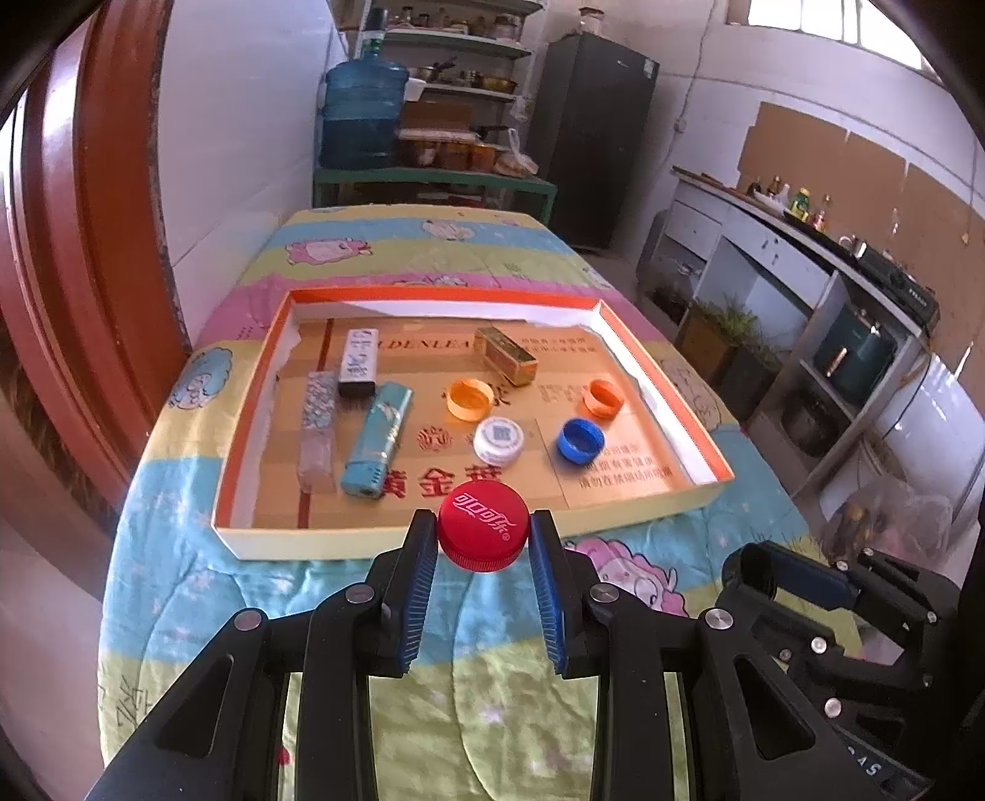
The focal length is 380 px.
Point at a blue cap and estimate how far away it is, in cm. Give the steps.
Pixel: (579, 440)
Edges: (561, 431), (600, 451)
Apparent size = √((600 - 561)² + (451 - 431)²) = 44 px
Actual size ≈ 3.0 cm
Distance = focal length · actual size / apparent size = 380 · 3.0 / 44 = 25.9 cm
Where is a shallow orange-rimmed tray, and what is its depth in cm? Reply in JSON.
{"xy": [662, 466], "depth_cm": 25.4}
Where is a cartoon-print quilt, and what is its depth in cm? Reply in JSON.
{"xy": [480, 721], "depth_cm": 12.7}
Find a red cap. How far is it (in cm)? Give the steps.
Pixel: (484, 521)
Edges: (438, 525), (529, 525)
Apparent size = 529 - 438 = 91 px
Actual size ≈ 2.9 cm
Distance = focal length · actual size / apparent size = 380 · 2.9 / 91 = 12.1 cm
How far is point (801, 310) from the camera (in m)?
1.059
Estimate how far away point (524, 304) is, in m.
0.348
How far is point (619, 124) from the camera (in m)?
1.673
